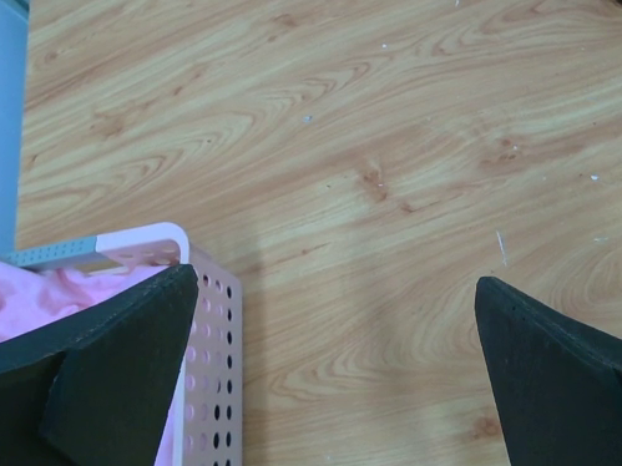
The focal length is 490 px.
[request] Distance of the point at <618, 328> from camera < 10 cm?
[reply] no
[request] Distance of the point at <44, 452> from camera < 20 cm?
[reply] yes
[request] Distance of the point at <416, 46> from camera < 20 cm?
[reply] no
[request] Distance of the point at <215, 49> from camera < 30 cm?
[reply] no
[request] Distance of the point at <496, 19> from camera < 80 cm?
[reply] yes
